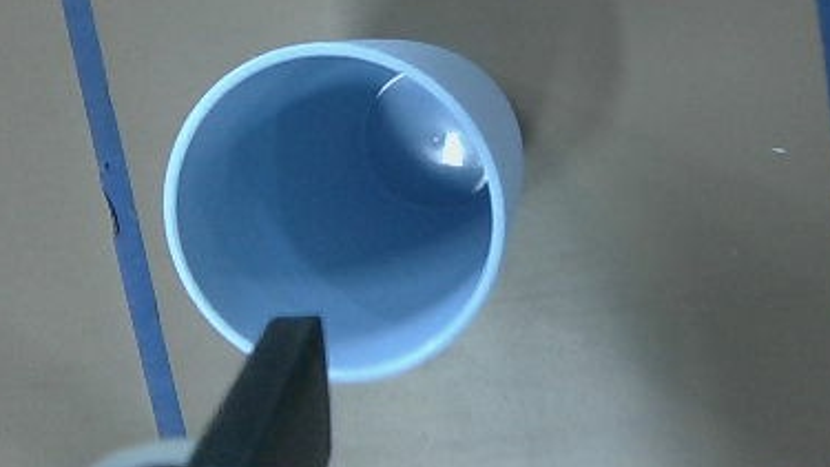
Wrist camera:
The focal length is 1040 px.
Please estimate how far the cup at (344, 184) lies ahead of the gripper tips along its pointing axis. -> 6.2 inches
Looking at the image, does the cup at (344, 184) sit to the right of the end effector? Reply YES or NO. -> NO
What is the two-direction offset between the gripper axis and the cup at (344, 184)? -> left by 3.2 inches; down by 0.9 inches
